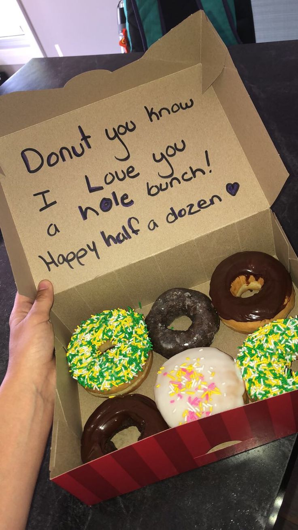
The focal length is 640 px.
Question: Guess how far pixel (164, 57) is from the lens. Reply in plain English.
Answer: The range from the camera to pixel (164, 57) is 64.0 cm.

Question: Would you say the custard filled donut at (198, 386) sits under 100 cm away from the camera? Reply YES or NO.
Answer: YES

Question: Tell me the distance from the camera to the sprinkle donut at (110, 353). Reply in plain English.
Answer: Measured from the camera, the sprinkle donut at (110, 353) is 66.4 cm away.

